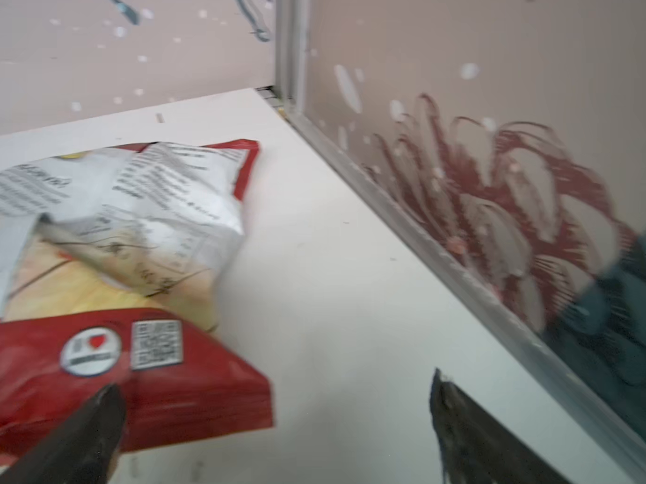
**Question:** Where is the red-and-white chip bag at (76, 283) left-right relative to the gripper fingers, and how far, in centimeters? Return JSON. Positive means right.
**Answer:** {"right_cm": -7.6}

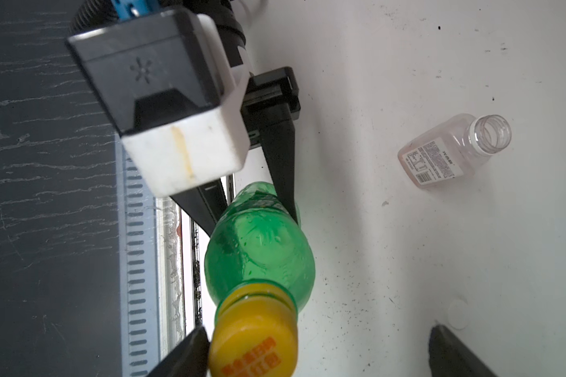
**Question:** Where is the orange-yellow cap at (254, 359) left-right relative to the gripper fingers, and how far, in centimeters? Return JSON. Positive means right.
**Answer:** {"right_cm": -2.2}

